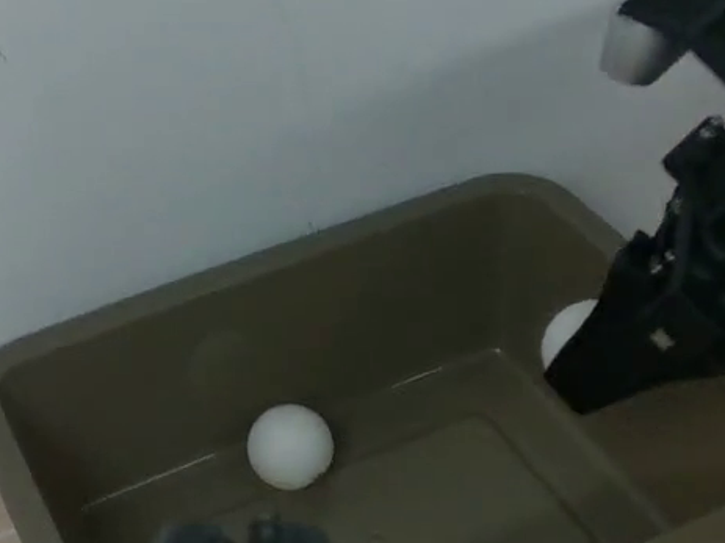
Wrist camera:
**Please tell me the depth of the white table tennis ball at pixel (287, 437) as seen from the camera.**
Roughly 0.647 metres

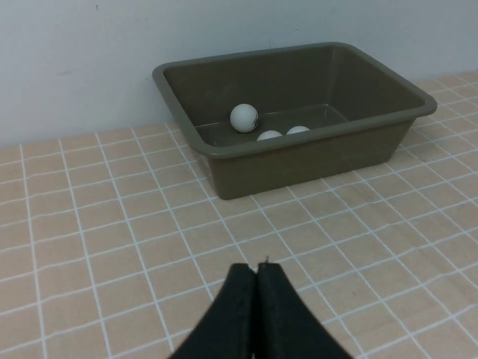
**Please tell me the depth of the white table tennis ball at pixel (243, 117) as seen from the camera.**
Roughly 0.614 metres

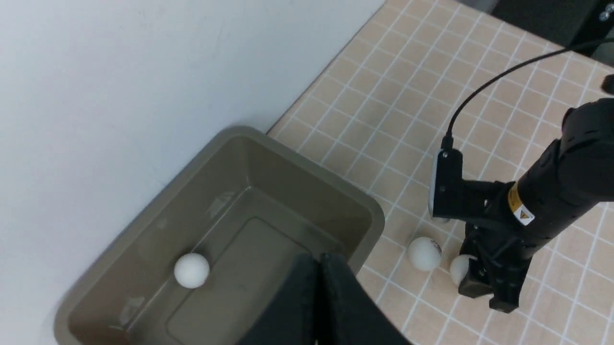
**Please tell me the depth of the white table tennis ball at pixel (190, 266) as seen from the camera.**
Roughly 0.515 metres

